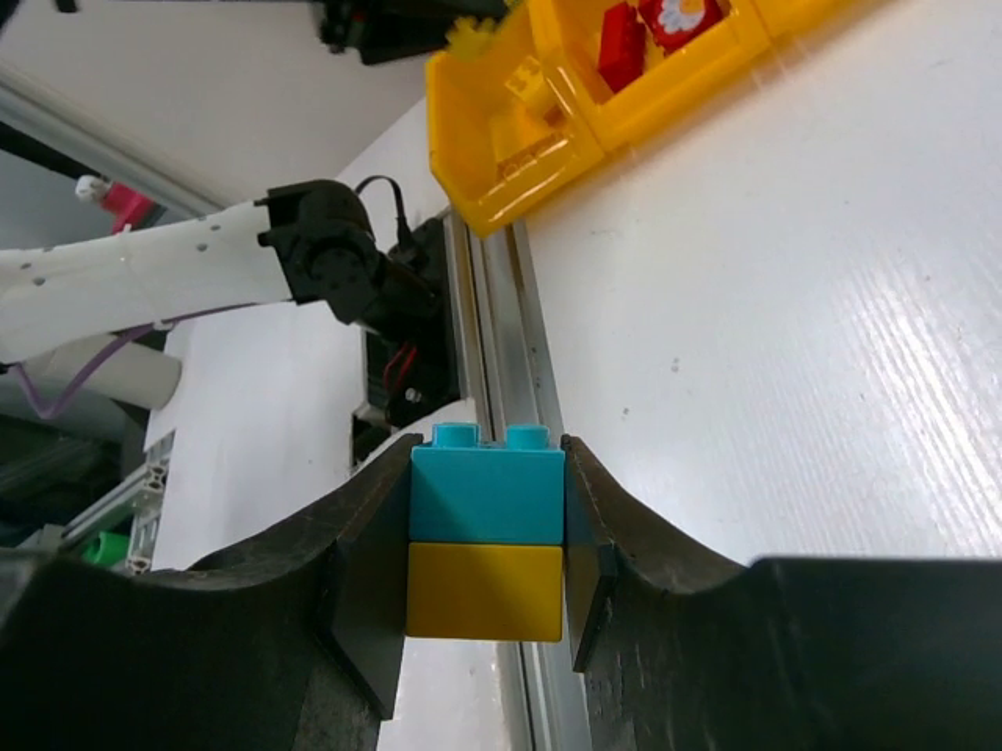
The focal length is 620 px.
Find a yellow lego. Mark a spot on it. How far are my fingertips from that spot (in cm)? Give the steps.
Where the fingertips would meet: pixel (490, 450), depth ~ 14.9 cm
Yellow lego: pixel (498, 593), depth ~ 12.0 cm
Ahead = object depth - fingertip depth = 12.0 - 14.9 = -2.9 cm
Right of the fingertips ~ 0.3 cm
Down from the fingertips ~ 2.4 cm
Total distance = sqrt(ahead**2 + right**2 + down**2) = sqrt((-2.9)**2 + 0.3**2 + 2.4**2) = 3.8 cm
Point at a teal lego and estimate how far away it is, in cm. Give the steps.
Location: (478, 492)
Edge pixels: (486, 541), (488, 444)
Size in pixels = sqrt((488 - 486)**2 + (541 - 444)**2) = 97 px
Physical size ~ 1.9 cm
Distance = focal length * physical size / size in pixels = 620 * 1.9 / 97 = 12.1 cm
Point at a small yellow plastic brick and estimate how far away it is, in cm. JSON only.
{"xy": [526, 82], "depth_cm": 50.0}
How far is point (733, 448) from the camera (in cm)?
32.1
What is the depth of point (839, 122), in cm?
35.1
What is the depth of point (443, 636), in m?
0.120
